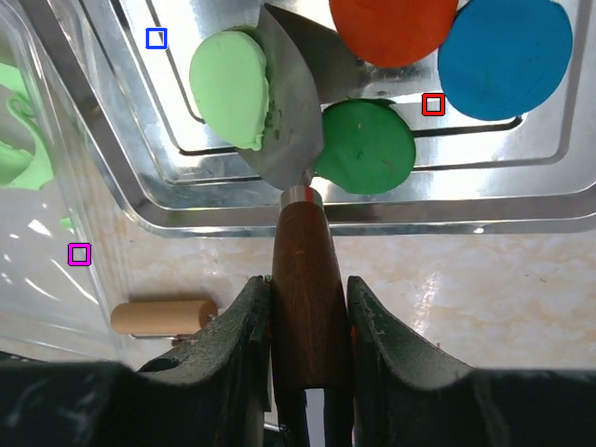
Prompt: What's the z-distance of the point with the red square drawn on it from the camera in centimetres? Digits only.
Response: 21.8

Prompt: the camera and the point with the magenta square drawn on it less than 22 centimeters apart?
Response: No.

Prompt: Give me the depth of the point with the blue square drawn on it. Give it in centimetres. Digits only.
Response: 24.2

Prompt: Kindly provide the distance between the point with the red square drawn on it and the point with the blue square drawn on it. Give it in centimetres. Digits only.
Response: 16.6

